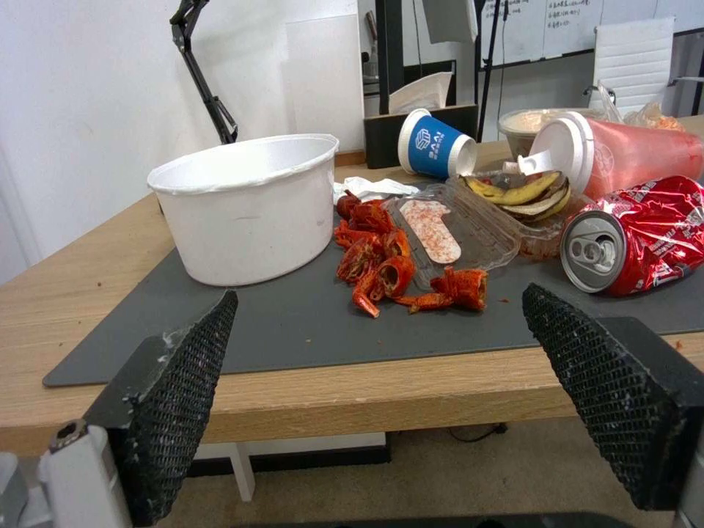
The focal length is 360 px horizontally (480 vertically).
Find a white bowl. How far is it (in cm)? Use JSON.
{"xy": [250, 206], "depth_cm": 33.2}
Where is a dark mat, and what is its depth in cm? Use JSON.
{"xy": [308, 331], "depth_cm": 30.0}
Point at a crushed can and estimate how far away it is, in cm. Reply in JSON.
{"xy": [637, 241], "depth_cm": 26.8}
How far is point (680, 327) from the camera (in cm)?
24.6
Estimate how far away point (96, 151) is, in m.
0.838
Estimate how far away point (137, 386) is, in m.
0.079
